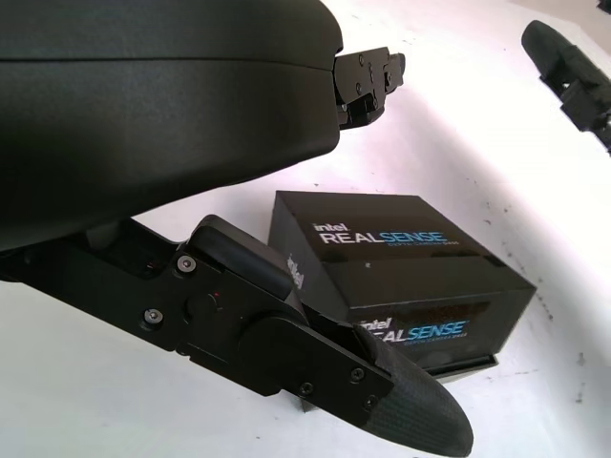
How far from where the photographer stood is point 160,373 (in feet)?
0.558

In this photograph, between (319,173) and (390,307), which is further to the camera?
(319,173)

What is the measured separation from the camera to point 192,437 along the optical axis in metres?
0.160

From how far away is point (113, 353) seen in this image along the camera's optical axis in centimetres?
16.8

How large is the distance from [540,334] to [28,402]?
301 millimetres

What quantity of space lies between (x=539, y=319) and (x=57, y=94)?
31.5 cm

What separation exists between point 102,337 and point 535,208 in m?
0.361

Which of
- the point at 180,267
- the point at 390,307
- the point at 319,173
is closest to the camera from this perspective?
the point at 180,267

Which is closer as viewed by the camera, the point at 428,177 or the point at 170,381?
the point at 170,381

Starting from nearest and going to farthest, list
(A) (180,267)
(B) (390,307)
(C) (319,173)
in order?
(A) (180,267) → (B) (390,307) → (C) (319,173)

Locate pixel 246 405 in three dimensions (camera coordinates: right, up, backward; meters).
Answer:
(-0.027, -0.084, -0.174)

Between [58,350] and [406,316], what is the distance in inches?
5.86

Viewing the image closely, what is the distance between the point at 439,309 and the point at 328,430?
83 mm

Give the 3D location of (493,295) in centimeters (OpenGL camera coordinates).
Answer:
(8.1, -3.0, -16.0)

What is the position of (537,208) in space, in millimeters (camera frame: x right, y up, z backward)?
(217, 16, -348)

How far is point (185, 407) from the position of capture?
0.544ft

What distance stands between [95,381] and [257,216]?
11.9 centimetres

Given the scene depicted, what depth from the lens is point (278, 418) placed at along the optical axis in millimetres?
175

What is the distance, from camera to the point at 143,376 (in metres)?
0.167

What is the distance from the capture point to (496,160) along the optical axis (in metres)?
0.367

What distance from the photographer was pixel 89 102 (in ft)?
0.155

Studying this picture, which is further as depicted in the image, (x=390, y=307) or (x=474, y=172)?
(x=474, y=172)

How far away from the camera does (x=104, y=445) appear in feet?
0.489
